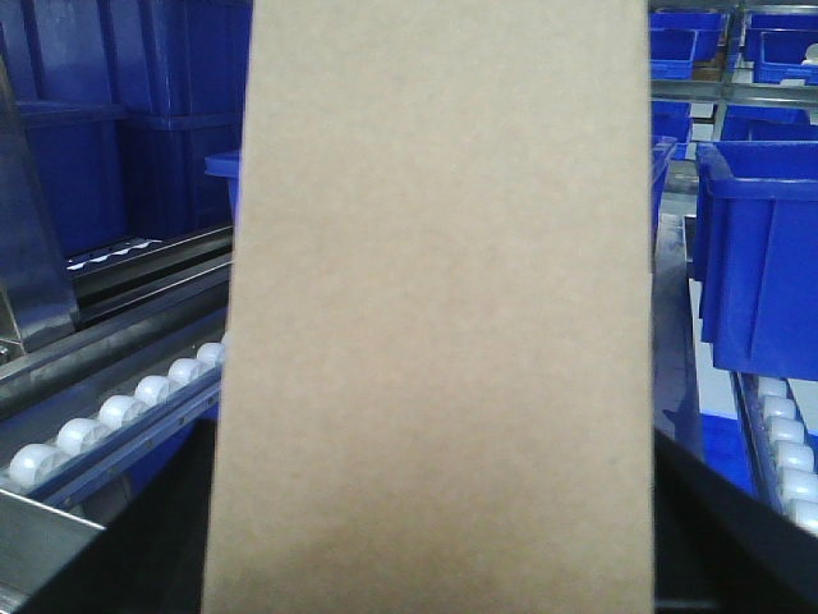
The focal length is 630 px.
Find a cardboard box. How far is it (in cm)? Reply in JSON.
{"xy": [441, 308], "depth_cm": 8.2}
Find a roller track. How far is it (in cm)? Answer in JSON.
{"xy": [116, 429], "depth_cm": 46.4}
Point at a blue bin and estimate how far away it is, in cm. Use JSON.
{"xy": [761, 256], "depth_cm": 49.3}
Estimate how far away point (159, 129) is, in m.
0.781
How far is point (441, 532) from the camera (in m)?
0.079
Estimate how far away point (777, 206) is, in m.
0.473
